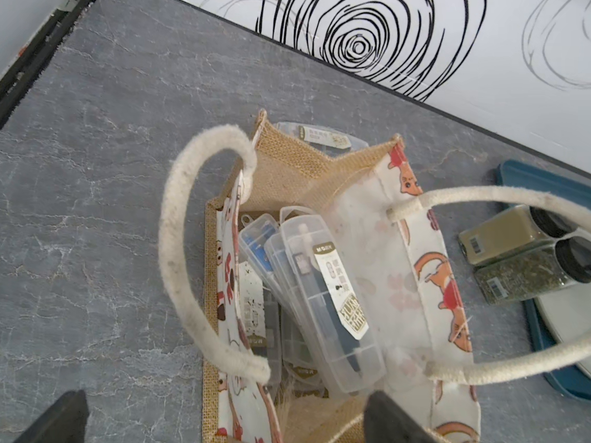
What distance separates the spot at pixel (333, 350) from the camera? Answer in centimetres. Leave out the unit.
27.5
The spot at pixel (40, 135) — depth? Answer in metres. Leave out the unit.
0.322
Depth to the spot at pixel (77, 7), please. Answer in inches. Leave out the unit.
16.5
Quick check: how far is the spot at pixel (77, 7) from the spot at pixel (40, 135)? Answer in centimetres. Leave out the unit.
21.5
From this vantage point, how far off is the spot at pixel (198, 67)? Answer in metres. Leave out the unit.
0.444
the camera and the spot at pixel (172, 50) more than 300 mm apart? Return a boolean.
true
